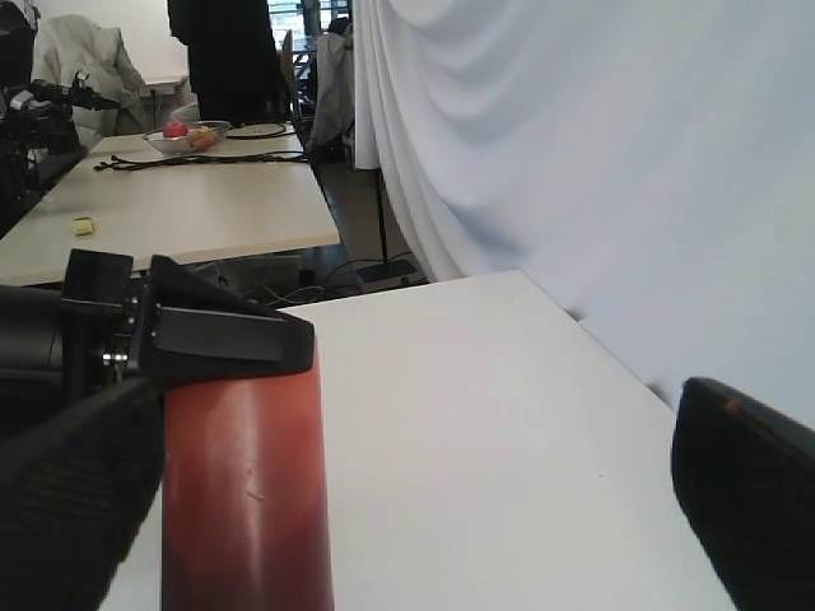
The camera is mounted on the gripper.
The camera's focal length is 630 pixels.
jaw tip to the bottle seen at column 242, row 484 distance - 0.145 m
